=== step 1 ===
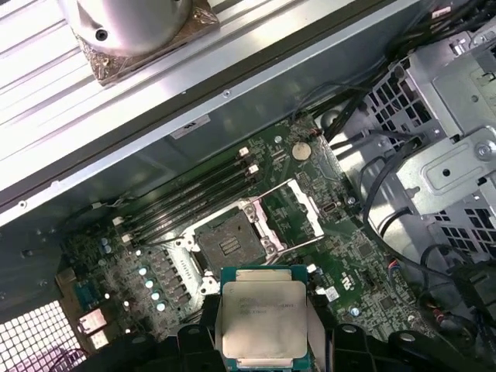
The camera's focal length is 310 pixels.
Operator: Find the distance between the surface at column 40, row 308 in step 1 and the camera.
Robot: 263 mm.
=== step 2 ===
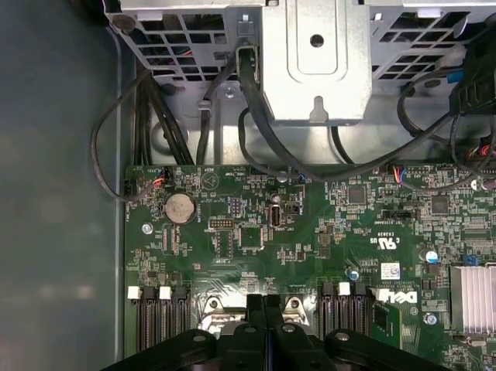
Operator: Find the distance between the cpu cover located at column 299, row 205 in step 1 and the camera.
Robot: 325 mm.
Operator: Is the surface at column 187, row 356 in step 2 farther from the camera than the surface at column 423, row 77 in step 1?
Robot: No.
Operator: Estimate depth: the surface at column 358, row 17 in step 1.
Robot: 184 mm.
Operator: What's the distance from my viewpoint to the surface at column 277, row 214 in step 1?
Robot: 325 mm.
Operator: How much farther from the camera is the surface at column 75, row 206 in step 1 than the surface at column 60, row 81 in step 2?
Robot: 110 mm.
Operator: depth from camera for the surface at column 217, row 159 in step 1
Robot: 329 mm.
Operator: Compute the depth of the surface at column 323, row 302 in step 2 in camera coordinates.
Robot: 208 mm.
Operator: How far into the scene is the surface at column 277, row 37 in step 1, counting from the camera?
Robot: 359 mm.
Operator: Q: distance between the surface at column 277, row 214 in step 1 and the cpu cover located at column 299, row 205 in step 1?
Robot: 25 mm.
